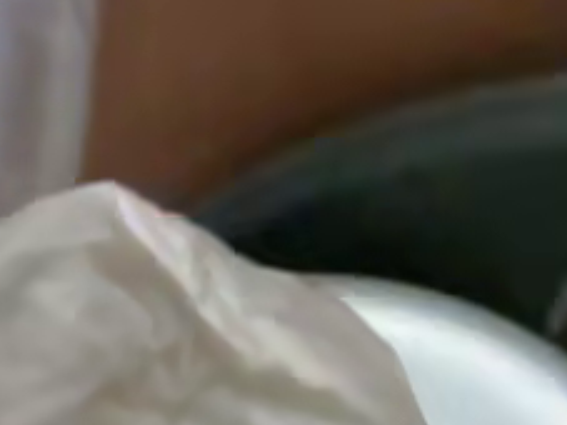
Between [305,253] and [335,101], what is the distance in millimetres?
40

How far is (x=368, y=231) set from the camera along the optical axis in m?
0.207

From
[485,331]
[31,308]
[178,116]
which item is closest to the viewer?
[31,308]

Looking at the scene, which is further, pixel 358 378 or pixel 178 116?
pixel 178 116

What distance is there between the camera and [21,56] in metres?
0.213

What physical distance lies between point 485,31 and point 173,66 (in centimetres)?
8.0

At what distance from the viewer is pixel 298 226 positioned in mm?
203

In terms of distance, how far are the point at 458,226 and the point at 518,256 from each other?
0.017 meters

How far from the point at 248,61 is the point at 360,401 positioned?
0.129 m

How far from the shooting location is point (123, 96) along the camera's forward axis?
216mm

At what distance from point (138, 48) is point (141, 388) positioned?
13.3cm

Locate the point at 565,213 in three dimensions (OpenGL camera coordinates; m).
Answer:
(0.069, -0.001, -0.204)

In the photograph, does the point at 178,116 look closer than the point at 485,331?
No

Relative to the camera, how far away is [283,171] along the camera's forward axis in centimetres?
19.3

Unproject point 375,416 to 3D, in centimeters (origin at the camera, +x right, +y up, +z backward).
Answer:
(1.2, -2.6, -10.2)

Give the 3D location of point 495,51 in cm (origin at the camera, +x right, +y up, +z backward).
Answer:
(5.3, 4.0, -20.9)

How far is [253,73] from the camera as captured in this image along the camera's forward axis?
21.3 centimetres

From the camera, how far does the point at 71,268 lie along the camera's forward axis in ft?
0.347

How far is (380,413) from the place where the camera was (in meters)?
0.102

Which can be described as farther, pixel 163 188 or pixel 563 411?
pixel 163 188

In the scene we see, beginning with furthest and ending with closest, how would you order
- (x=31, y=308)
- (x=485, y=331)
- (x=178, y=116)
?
(x=178, y=116), (x=485, y=331), (x=31, y=308)

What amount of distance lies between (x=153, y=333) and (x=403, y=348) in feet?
0.362

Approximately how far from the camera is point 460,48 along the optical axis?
0.210 meters
